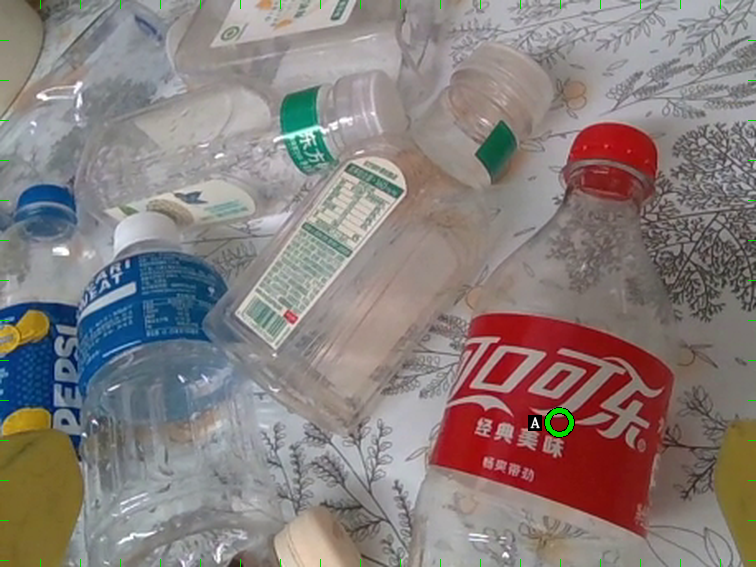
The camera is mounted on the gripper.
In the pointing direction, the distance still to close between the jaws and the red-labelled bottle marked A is 5.5 cm.
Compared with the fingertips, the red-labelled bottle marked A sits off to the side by 4.2 cm to the right.
